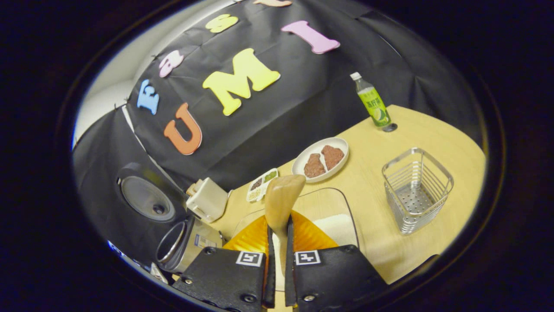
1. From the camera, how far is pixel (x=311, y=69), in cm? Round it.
I'd say 49 cm.
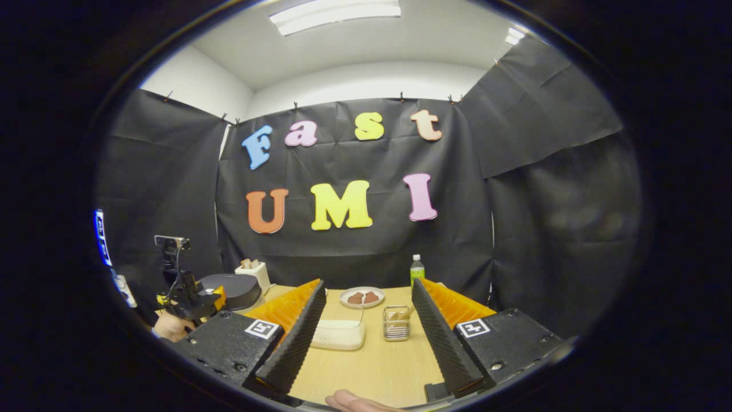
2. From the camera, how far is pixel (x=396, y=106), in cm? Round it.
I'd say 116 cm.
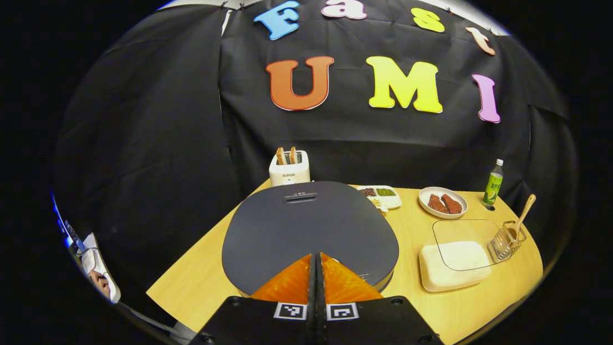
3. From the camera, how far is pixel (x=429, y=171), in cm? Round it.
I'd say 65 cm.
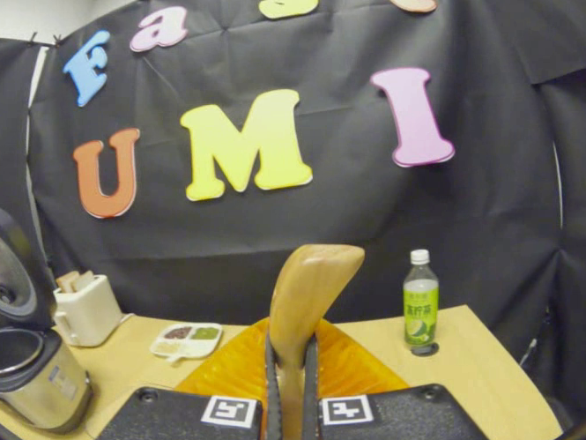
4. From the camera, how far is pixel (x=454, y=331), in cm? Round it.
I'd say 47 cm.
